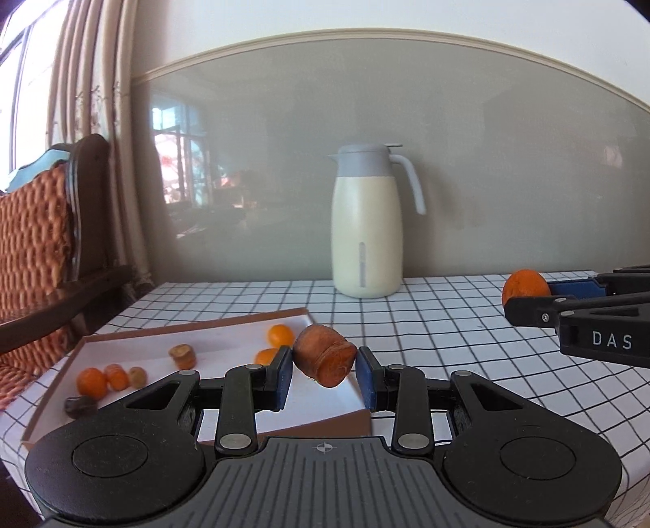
Question: In this picture, how far from the camera is the stubby carrot chunk at pixel (x=325, y=358) in millimeters? Digits only.
Answer: 140

Question: In this picture, how far from the camera is the point at (x=356, y=202) in millimeters? Digits only.
Answer: 505

Question: In this picture, how far from the camera is the point at (x=260, y=347) in millimeters? Digits only.
Answer: 398

Question: In this picture, how far from the camera is the point at (x=104, y=323) in millimeters? Digits only.
Answer: 561

Question: In this picture, how far from the camera is the point at (x=214, y=193) in millimeters? Digits only.
Answer: 656

